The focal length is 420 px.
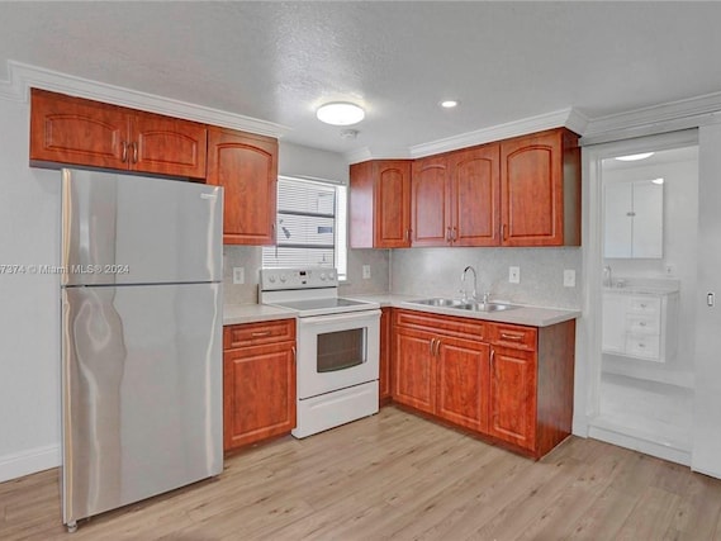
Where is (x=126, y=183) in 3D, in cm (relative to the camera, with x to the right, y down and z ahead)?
(-116, -43, 212)

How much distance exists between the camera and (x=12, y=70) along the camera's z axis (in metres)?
2.20

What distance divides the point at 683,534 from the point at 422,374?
1.81 meters

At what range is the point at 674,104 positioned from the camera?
8.16ft

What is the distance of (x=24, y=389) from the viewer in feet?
8.36

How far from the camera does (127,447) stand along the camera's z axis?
2.16m

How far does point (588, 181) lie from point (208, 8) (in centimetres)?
266

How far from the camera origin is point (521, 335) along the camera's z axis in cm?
270

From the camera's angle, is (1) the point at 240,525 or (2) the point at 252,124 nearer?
(1) the point at 240,525

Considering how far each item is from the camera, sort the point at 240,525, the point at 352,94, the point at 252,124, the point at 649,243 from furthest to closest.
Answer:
the point at 649,243 → the point at 252,124 → the point at 352,94 → the point at 240,525

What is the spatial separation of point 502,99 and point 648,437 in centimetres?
243

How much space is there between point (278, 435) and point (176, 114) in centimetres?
222

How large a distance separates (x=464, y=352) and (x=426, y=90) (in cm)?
180

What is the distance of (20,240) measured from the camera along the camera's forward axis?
253 centimetres

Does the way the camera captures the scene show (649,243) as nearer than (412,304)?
No

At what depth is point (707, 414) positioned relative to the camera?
2459 mm

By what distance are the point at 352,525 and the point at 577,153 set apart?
2795 mm

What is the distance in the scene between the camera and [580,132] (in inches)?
115

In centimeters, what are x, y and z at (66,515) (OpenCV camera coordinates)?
(-139, 116, 203)

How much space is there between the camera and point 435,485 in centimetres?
241

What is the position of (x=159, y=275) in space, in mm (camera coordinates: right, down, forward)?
(-1050, 27, 2219)

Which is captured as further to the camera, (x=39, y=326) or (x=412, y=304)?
(x=412, y=304)

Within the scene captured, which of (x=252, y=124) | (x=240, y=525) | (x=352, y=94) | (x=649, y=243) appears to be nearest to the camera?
(x=240, y=525)
